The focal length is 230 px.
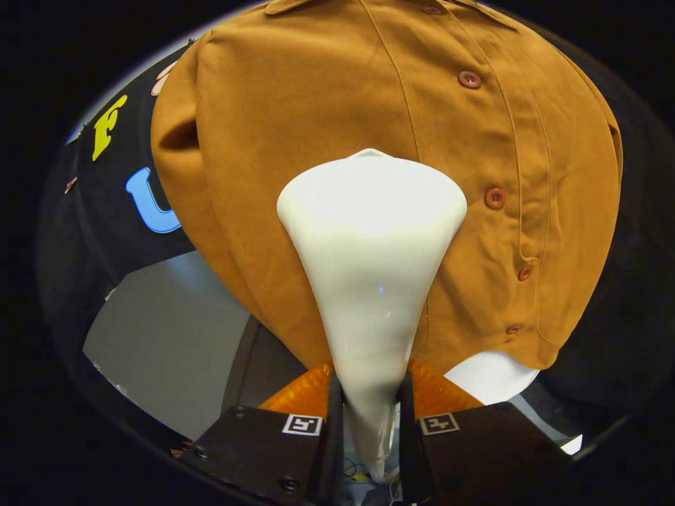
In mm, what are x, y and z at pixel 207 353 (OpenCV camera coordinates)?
(-108, 88, 145)

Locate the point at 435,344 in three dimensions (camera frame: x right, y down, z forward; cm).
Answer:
(9.1, 10.0, 18.8)

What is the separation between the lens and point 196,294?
219 mm

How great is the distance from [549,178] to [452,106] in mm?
94

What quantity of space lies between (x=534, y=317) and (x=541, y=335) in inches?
1.98

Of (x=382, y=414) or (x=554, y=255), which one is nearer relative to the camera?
(x=382, y=414)

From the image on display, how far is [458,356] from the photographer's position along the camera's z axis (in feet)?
0.647

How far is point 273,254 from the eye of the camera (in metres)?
0.148

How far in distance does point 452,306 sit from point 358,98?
183mm

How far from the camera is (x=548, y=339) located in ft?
0.556

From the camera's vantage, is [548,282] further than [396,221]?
Yes

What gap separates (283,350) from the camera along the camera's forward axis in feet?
0.638

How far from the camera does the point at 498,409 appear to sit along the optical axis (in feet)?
0.165

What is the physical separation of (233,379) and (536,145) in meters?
0.284

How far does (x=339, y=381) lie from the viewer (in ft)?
0.358

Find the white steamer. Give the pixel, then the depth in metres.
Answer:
[371, 239], 0.114 metres

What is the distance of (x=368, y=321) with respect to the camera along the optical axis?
0.368 feet

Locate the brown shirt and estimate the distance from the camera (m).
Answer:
(339,106), 0.106 m
